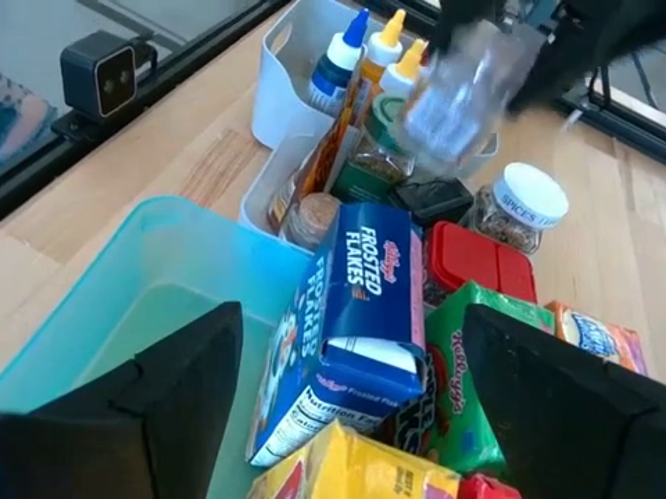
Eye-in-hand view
- hmm, the white-capped jar at (526,194)... left of my hand or right?
- Right
- Teleop check — nudging the hand 12 cm forward, would it still be short of the white-capped jar at (526,194)? True or false?
- True
